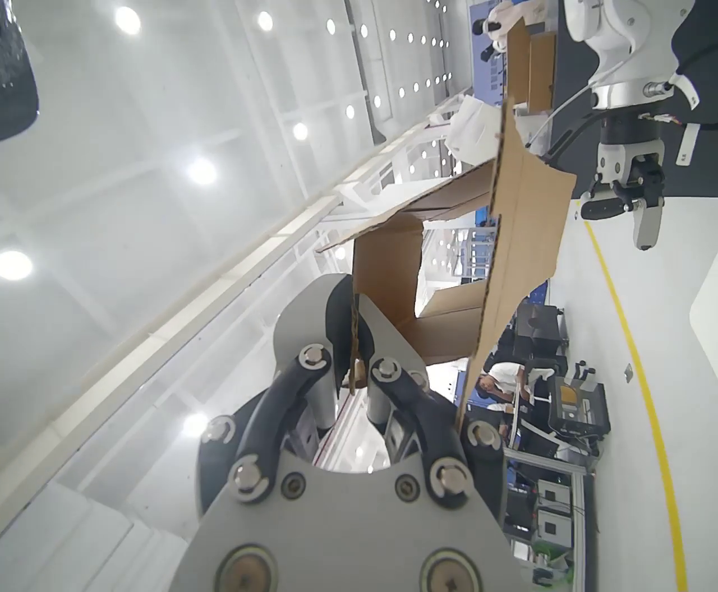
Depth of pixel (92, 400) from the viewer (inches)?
157.0
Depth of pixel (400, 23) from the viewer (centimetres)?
788.9
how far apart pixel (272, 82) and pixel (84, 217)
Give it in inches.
197.3
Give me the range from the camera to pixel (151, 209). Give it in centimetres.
498.6
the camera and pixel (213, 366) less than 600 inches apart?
Yes.
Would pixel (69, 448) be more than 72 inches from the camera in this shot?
Yes.
